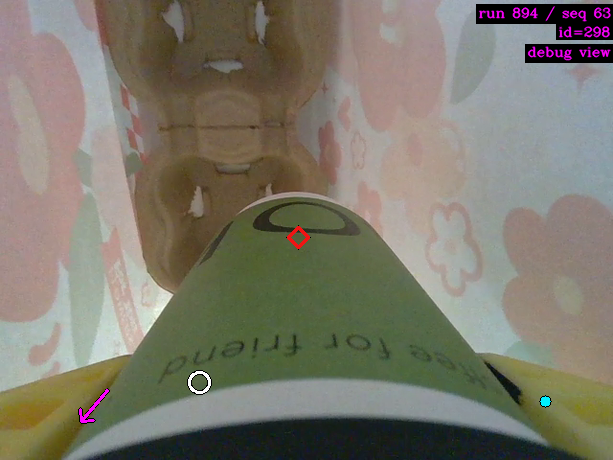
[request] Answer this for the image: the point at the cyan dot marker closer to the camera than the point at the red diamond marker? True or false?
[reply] True.
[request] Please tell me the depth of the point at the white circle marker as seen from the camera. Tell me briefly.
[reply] Around 5.1cm.
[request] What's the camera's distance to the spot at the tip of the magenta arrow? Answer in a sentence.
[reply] Its depth is about 6.5cm.
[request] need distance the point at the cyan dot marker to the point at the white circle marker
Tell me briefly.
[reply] Best guess: 6.0cm.
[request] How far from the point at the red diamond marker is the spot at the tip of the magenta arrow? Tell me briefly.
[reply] Just about 5.5cm.
